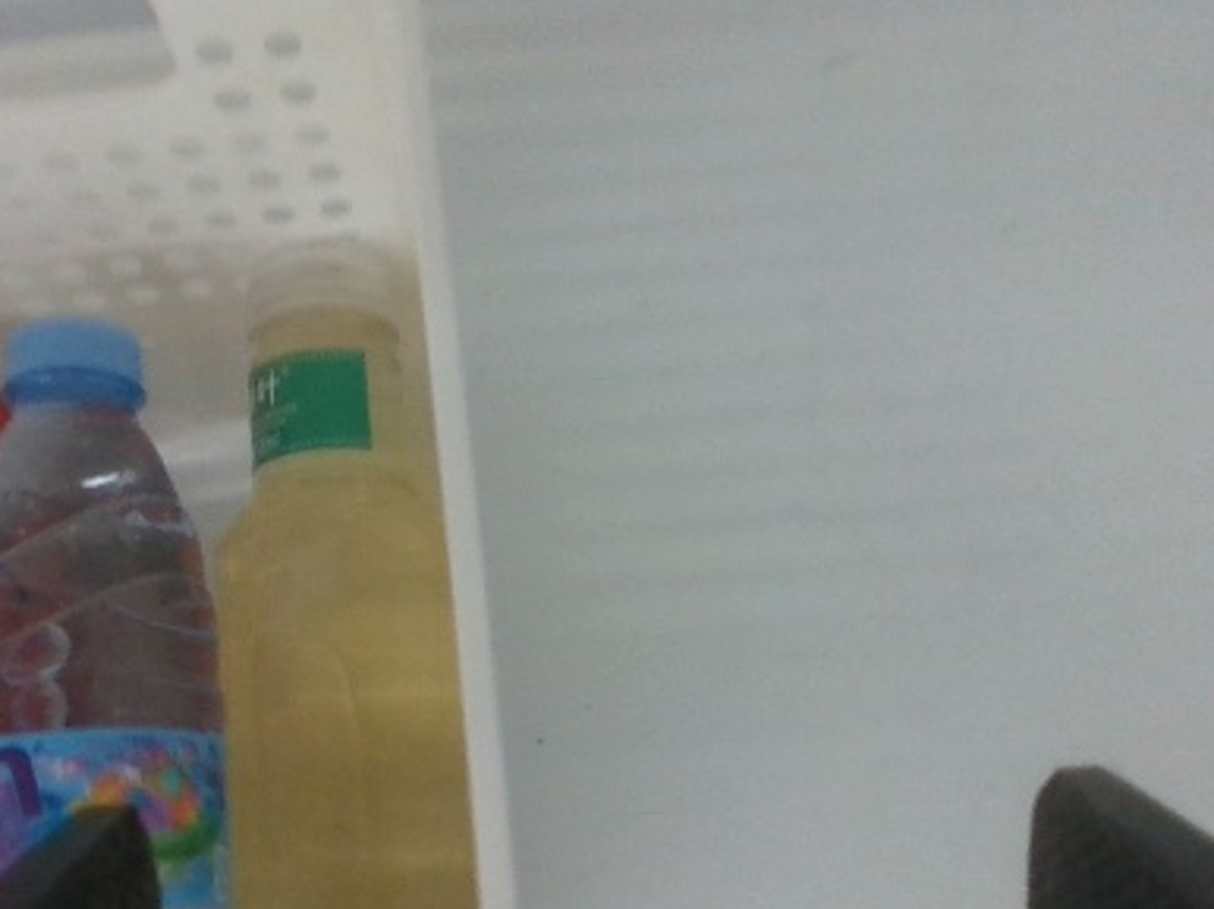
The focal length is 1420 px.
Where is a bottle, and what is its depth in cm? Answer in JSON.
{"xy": [70, 693], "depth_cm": 29.2}
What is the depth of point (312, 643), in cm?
31.0
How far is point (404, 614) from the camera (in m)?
0.312
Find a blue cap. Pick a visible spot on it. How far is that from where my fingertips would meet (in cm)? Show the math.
Where the fingertips would meet: at (610, 901), depth ≈ 11.9 cm
Blue cap: at (70, 356), depth ≈ 32.9 cm
Forward = object depth - fingertip depth = 32.9 - 11.9 = 21.0 cm
Right of the fingertips ≈ -11.7 cm
Down from the fingertips ≈ -7.1 cm
Total distance = √(forward² + right² + down²) = √(21.0² + (-11.7)² + (-7.1)²) = 25.1 cm
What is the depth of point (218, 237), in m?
0.371
